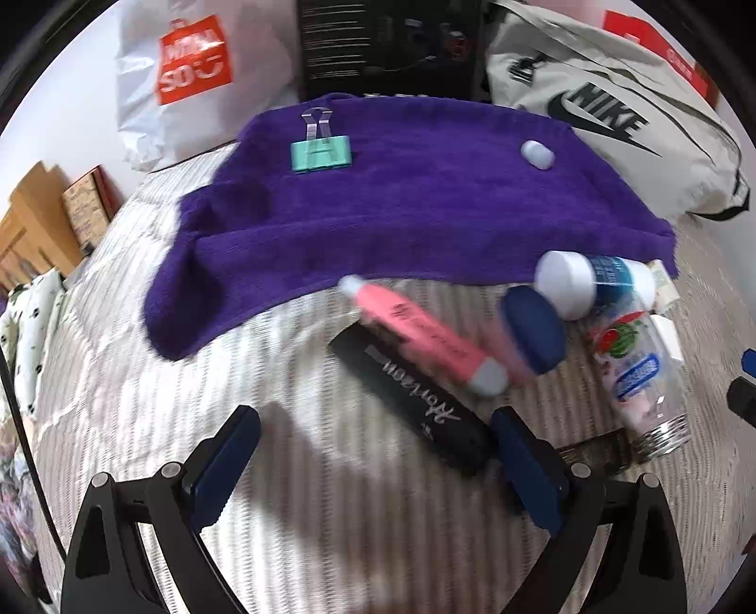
larger camera distance the purple cloth or the pink highlighter ... The purple cloth.
the pink highlighter width, estimated ... 0.6 inches.
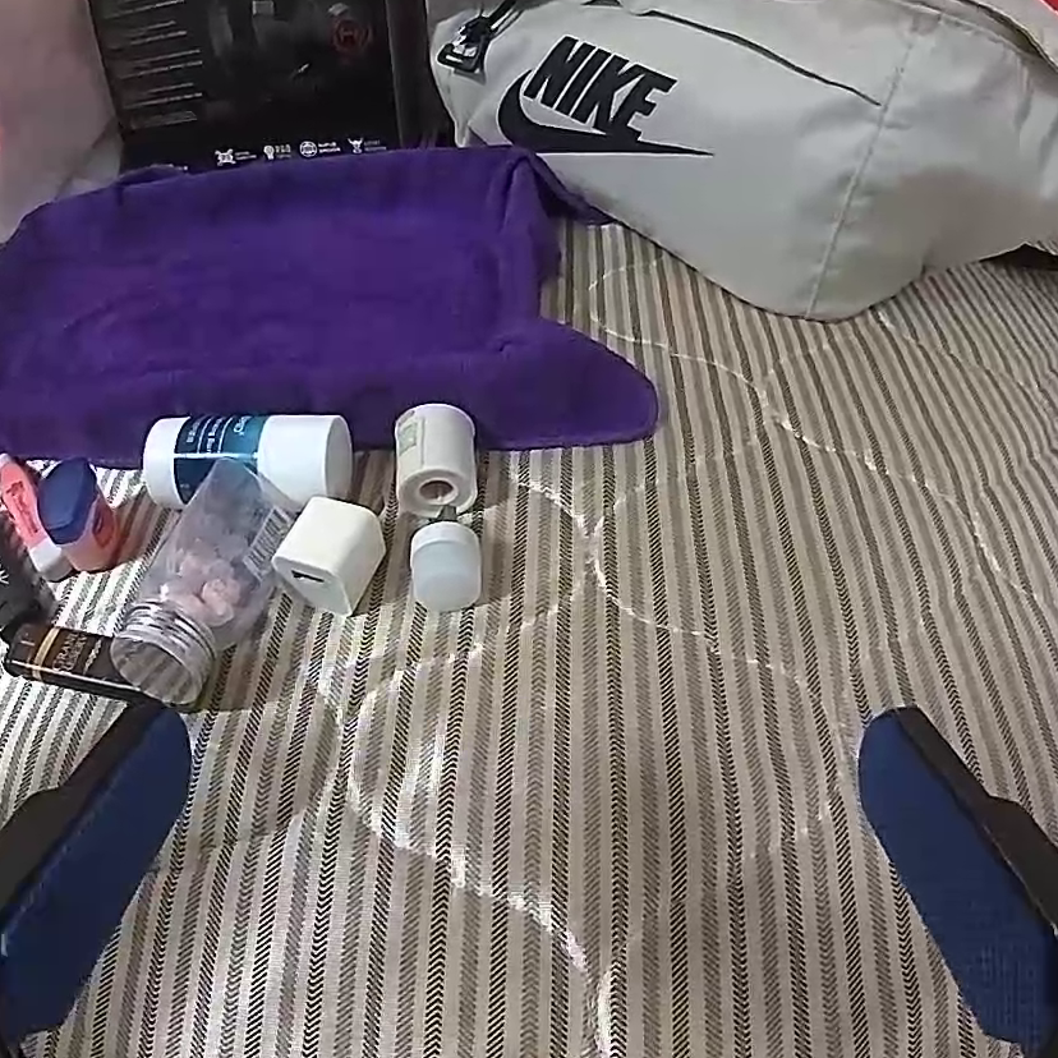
larger camera distance the purple towel or the grey Nike bag ... The purple towel.
the white charger cube at (334,546) width, estimated ... 1.2 inches.
